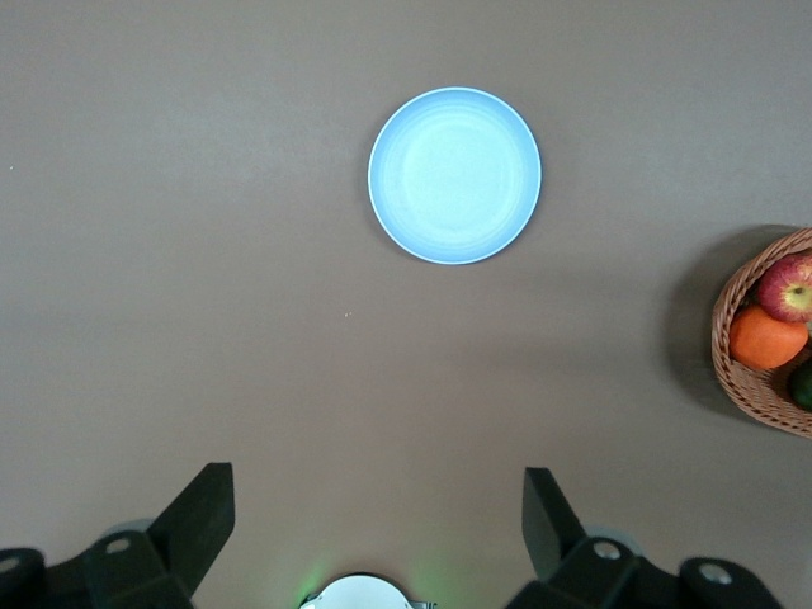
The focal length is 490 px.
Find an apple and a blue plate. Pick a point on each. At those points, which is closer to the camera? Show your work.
Apple: pixel (784, 288), depth ~ 50.9 cm
Blue plate: pixel (454, 161), depth ~ 58.0 cm
Comparison: 50.9 < 58.0
Closer: apple
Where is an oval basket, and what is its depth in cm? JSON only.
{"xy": [756, 392], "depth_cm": 60.0}
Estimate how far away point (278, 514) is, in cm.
69.6
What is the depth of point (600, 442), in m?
0.66
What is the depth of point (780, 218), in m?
0.59
